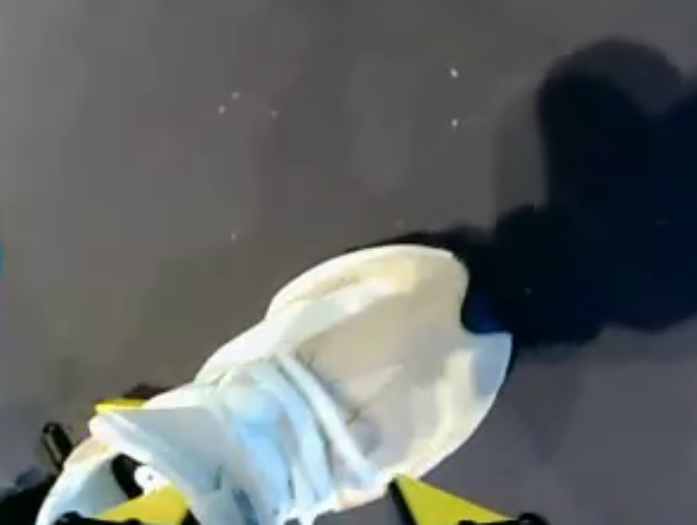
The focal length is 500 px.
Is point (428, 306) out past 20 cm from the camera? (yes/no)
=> no
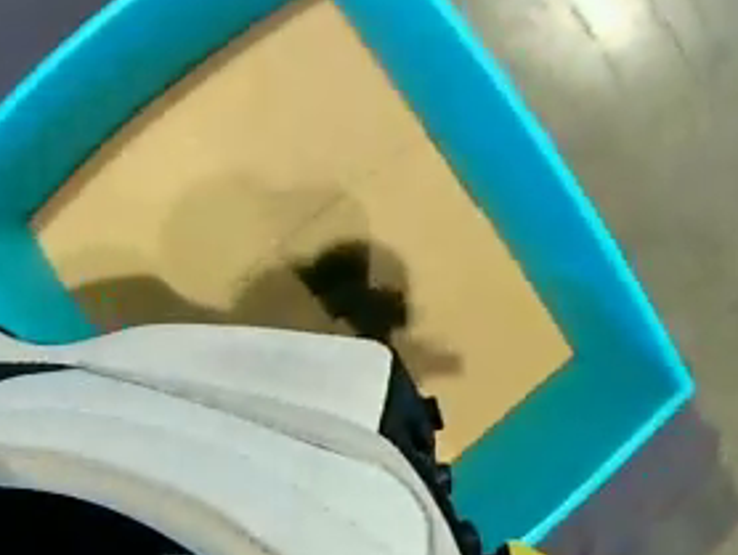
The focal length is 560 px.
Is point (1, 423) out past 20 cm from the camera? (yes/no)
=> no
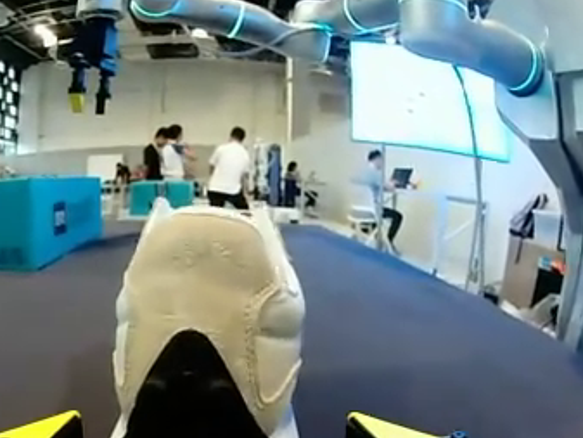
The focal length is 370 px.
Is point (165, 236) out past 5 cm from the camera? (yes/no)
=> yes
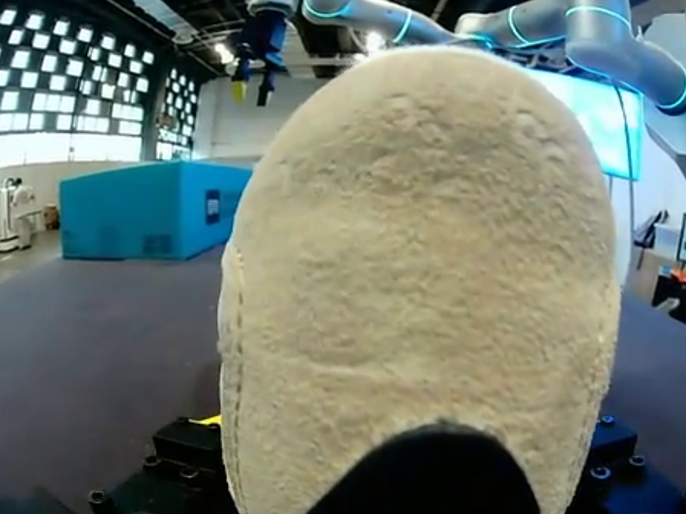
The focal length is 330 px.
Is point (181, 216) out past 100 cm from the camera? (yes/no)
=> no
